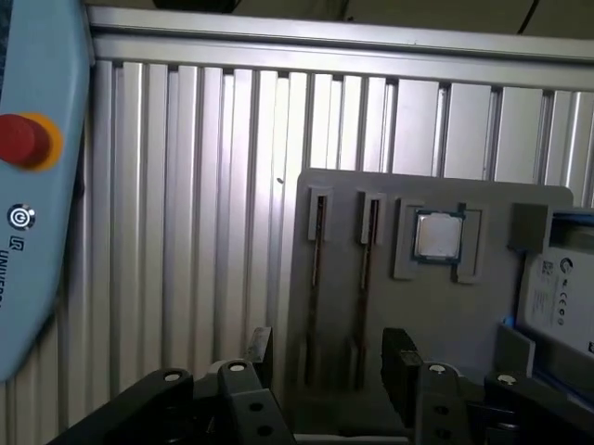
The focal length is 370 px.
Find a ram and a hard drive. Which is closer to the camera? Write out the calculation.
Ram: pixel (318, 279), depth ≈ 26.9 cm
Hard drive: pixel (557, 293), depth ≈ 23.5 cm
Compare the depths: 23.5 < 26.9
Closer to the camera: hard drive
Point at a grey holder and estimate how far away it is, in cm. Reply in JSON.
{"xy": [435, 324], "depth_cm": 27.6}
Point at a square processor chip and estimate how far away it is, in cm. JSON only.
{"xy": [437, 235], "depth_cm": 25.9}
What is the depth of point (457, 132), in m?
0.270
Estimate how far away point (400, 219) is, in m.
0.259
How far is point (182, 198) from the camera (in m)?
0.270
